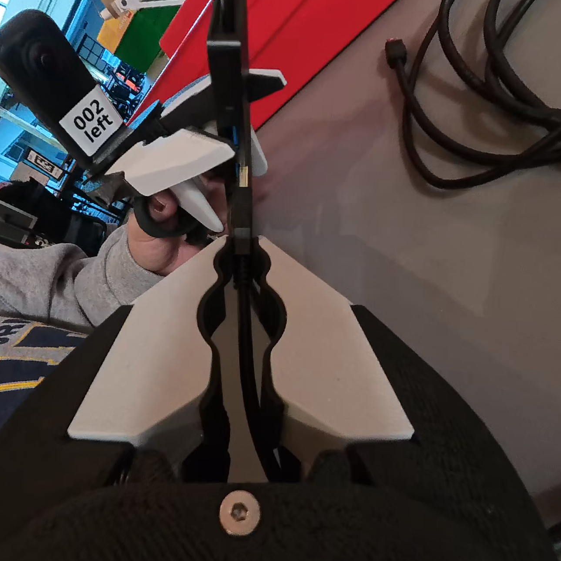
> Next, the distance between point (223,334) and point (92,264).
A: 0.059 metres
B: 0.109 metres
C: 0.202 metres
C
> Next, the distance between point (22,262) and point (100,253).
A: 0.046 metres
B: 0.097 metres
B
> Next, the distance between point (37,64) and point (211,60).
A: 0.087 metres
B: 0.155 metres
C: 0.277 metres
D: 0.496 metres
B
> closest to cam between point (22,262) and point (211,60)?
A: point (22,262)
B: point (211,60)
B
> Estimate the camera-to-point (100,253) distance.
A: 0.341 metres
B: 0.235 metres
A
